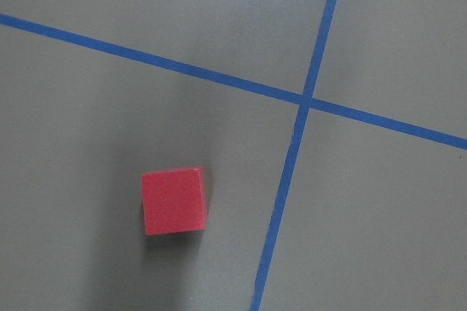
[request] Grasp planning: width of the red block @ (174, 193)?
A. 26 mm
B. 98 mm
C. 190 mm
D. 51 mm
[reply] D
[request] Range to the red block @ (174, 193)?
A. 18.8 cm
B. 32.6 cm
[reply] B
